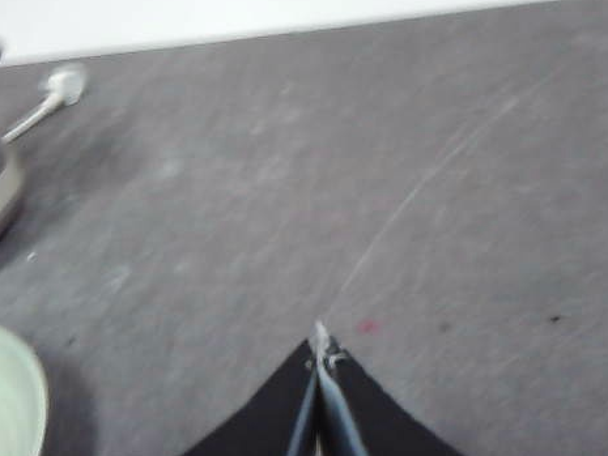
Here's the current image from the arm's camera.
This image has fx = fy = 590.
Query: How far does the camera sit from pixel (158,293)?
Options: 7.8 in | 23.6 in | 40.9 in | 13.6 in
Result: 13.6 in
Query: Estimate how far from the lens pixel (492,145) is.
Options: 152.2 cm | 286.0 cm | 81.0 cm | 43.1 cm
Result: 43.1 cm
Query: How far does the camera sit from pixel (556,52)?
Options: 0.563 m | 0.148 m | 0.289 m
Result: 0.563 m
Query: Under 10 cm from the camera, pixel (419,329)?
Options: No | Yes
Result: No
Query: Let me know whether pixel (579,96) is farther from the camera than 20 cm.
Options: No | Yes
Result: Yes
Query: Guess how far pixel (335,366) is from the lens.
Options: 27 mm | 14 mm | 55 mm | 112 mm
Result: 112 mm
